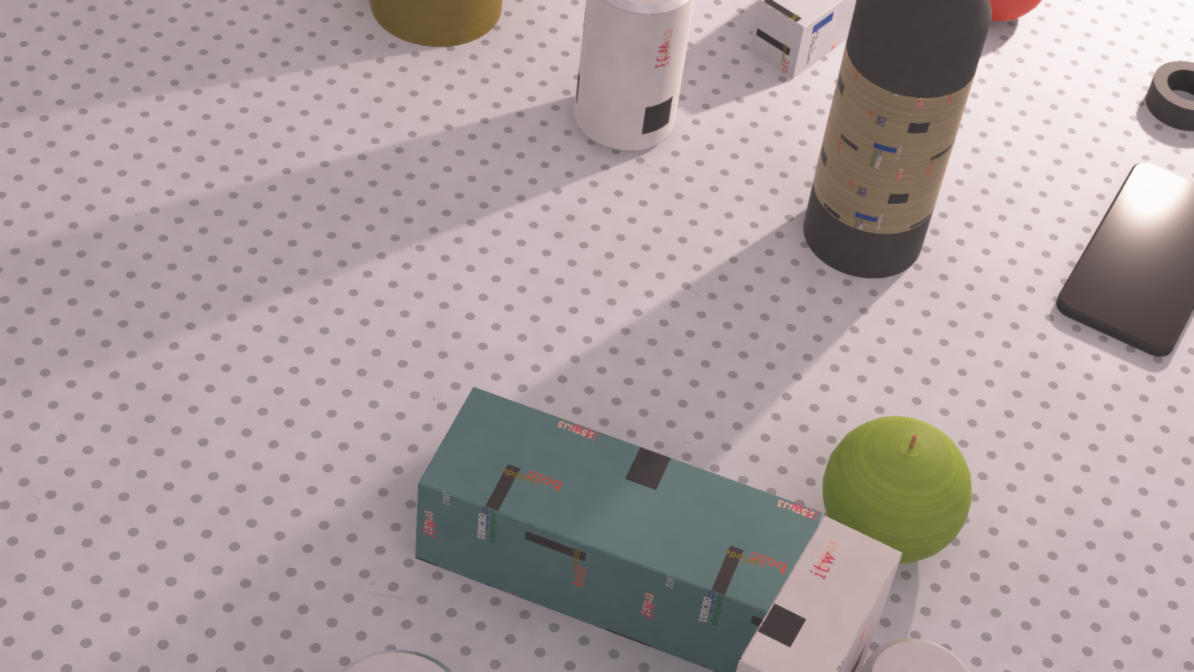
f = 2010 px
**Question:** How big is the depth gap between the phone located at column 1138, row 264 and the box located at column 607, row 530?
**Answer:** 244 mm.

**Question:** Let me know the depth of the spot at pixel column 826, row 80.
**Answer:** 1361 mm.

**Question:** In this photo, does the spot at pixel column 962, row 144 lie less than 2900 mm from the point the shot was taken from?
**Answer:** Yes.

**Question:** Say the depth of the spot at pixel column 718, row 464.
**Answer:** 1136 mm.

